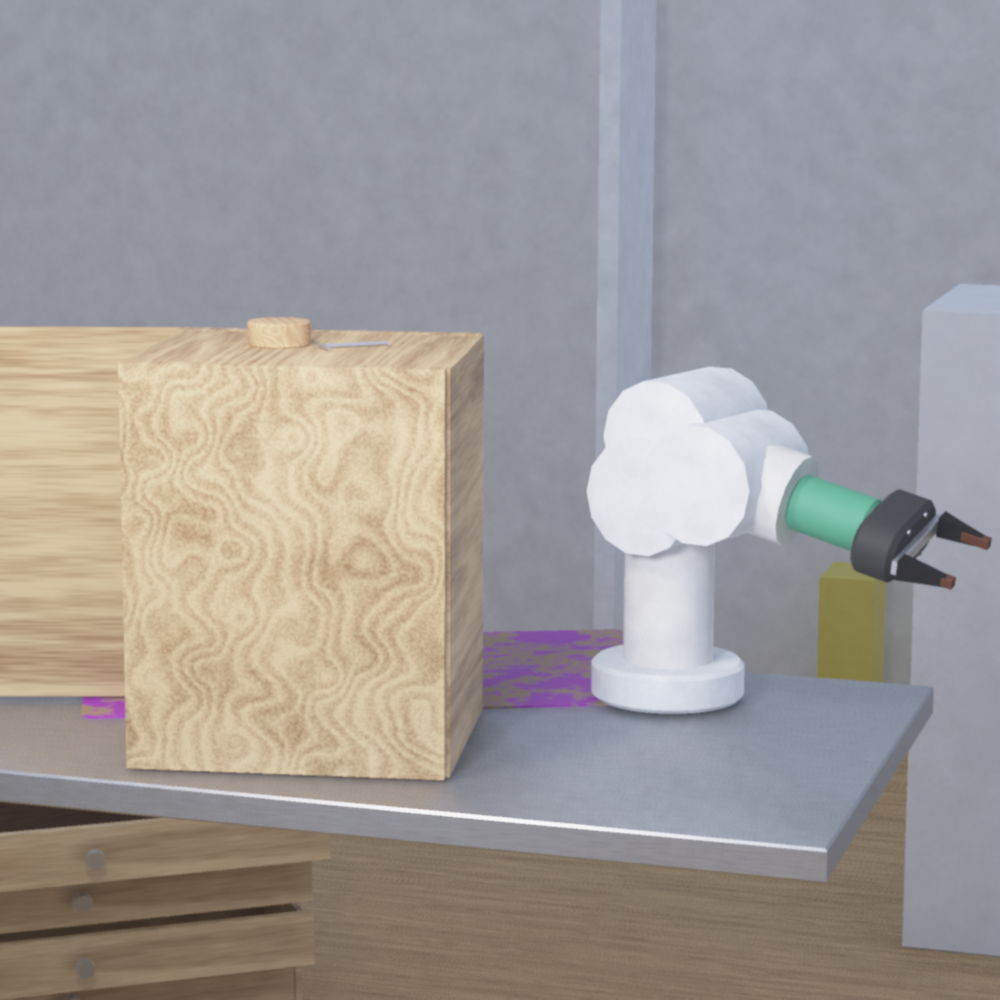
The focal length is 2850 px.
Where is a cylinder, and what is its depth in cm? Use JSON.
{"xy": [279, 332], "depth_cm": 242.8}
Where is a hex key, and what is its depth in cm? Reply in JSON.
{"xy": [351, 345], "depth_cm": 243.8}
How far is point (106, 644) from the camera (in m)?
2.614
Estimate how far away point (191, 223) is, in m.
6.320
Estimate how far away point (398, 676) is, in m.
2.355
